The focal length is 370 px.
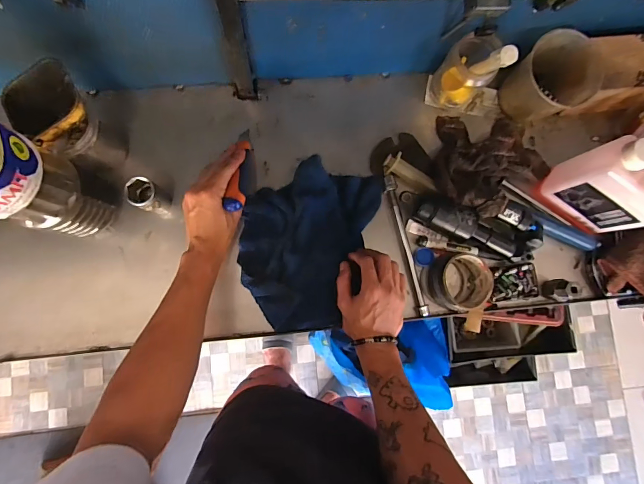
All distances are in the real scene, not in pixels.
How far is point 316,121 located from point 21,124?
41.1cm

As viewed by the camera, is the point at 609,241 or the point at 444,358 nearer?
the point at 609,241

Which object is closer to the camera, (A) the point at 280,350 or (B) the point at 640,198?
(B) the point at 640,198

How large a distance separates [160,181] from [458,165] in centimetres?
48.5

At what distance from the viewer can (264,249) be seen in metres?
0.580

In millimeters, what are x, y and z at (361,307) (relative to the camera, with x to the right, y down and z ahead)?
(58, 94, 531)

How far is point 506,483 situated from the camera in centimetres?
144.8

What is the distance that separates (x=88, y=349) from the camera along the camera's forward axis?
22.28 inches

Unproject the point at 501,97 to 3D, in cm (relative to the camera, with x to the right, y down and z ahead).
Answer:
(30.4, -24.4, 62.4)

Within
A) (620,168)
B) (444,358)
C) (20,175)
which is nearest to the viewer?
(20,175)

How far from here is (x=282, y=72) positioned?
0.599 meters

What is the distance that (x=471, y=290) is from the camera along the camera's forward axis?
60.6cm

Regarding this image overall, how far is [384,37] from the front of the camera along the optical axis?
0.539 meters

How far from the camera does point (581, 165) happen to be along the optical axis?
1.799 feet

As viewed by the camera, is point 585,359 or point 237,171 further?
point 585,359

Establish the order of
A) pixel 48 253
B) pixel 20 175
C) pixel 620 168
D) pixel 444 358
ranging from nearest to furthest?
pixel 20 175, pixel 620 168, pixel 48 253, pixel 444 358

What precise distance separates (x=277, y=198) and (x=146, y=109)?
0.878 ft

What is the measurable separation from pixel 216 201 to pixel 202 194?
20mm

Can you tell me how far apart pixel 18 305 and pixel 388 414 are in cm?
58.5

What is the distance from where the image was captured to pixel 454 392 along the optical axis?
1.454 metres

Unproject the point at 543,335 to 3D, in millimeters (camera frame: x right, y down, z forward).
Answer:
(552, 234, 917)

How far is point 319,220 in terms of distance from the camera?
1.913 ft

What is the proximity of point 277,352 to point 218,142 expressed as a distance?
3.201 feet
